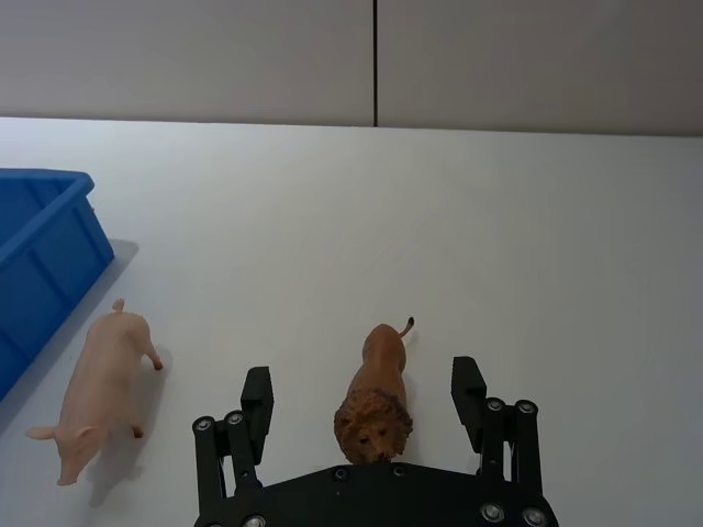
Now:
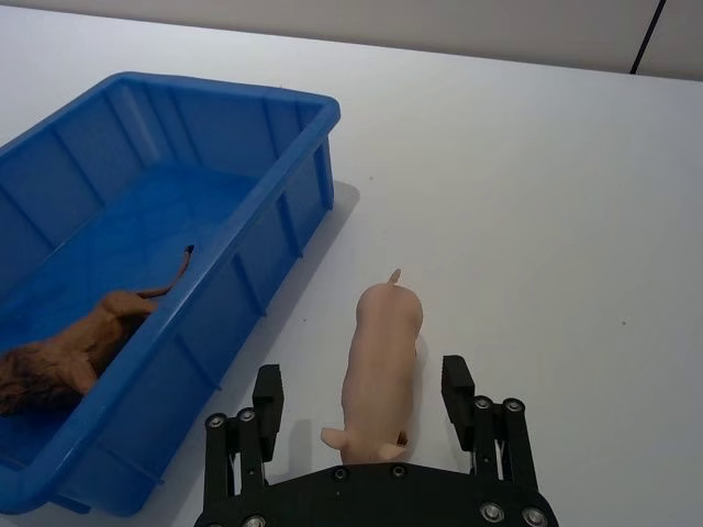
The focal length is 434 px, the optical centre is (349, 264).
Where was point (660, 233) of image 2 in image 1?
[369, 242]
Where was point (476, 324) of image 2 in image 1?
[217, 334]
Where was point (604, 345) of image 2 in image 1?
[312, 331]
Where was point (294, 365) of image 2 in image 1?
[56, 396]
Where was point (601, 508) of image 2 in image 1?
[286, 448]
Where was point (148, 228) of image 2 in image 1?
out of view
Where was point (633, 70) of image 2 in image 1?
[375, 124]
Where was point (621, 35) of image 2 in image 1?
[358, 98]
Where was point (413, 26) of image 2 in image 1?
[203, 103]
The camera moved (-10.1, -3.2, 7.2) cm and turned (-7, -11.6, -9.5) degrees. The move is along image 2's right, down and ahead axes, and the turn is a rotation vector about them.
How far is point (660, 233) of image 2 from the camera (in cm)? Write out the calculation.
Same point in image 1: (369, 242)
Lens distortion: small
Corrected for the turn = (369, 242) rotated by (7, 11.6, 9.5) degrees = (468, 198)
Disparity in x = 468 − 660 = -192 px
Pixels from centre = 468 − 349 = 119 px
Depth = (focal length × move right − pixels from centre × move ahead) / disparity = (434 × (-10.1) − 119 × 7.2) / (-192) = (-4383.4 − 856.8) / (-192) = -5240.2 / (-192) = 27.3 cm
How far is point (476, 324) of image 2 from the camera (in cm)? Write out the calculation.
Same point in image 1: (217, 334)
Lens distortion: small
Corrected for the turn = (217, 334) rotated by (7, 11.6, 9.5) degrees = (304, 264)
Disparity in x = 304 − 476 = -172 px
Pixels from centre = 304 − 349 = -45 px
Depth = (focal length × move right − pixels from centre × move ahead) / disparity = (434 × (-10.1) − (-45) × 7.2) / (-172) = (-4383.4 − (-324)) / (-172) = -4059.4 / (-172) = 23.6 cm
